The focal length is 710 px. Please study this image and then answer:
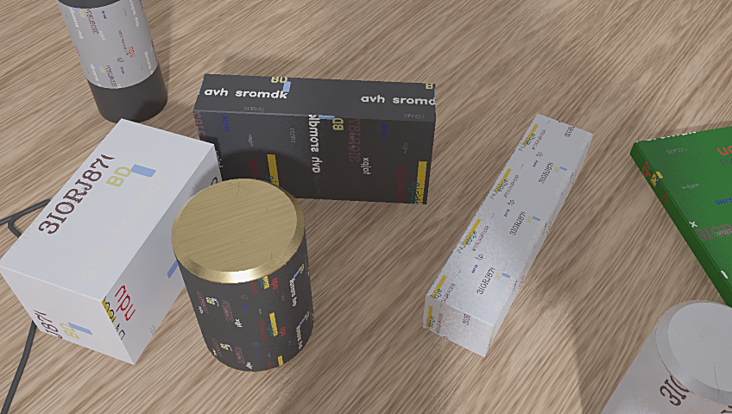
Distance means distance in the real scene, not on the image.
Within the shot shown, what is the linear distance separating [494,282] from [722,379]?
16.3cm

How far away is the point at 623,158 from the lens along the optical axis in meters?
0.58

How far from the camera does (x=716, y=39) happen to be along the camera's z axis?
26.76 inches

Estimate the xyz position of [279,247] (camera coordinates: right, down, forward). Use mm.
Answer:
(-47, 22, 381)

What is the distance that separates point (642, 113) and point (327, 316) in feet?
1.10

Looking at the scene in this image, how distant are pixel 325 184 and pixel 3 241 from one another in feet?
0.79

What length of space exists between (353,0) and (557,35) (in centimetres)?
20.6

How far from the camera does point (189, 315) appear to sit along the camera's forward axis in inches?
18.89

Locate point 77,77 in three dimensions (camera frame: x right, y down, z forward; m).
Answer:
(-0.261, -0.118, 0.639)

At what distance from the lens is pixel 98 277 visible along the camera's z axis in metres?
0.41

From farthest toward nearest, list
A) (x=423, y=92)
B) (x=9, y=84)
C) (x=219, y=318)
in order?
(x=9, y=84) > (x=423, y=92) > (x=219, y=318)

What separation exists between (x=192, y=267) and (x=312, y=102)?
0.16 m

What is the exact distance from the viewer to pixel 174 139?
47.9 centimetres

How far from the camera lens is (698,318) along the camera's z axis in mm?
326

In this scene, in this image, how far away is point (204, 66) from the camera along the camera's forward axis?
2.129ft

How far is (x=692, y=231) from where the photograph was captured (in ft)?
1.68

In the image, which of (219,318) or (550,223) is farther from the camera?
(550,223)

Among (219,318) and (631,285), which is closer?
(219,318)

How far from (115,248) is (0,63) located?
0.34 metres

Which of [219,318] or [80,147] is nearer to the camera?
[219,318]

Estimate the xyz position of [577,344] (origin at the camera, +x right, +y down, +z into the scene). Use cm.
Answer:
(14.0, 9.1, 46.7)

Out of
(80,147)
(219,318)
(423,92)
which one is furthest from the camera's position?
(80,147)

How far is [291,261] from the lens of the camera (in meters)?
0.38
